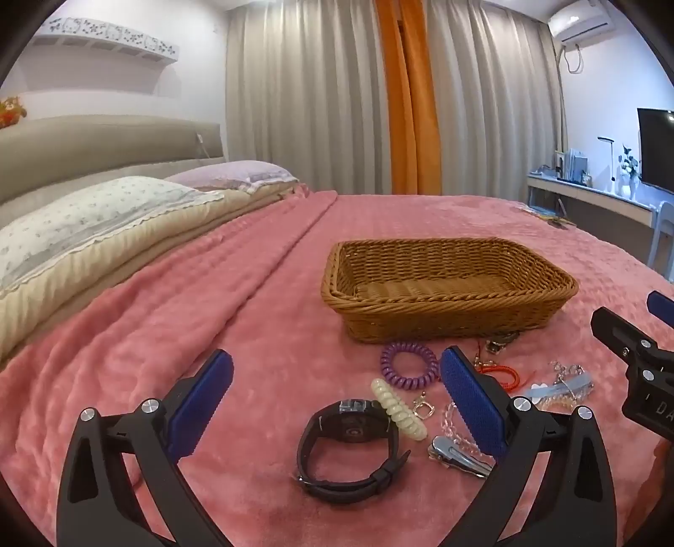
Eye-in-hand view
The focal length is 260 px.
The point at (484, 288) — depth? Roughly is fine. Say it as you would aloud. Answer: Thirty-one centimetres
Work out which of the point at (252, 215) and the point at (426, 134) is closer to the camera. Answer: The point at (252, 215)
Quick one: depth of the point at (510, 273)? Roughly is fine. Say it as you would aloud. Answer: Thirty-three centimetres
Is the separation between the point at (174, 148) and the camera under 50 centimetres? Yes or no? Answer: No
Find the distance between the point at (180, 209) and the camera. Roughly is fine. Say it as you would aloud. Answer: Fifty centimetres
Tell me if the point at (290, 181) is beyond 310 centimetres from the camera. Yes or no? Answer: No
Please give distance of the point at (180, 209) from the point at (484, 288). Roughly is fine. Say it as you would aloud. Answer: Sixty-one centimetres
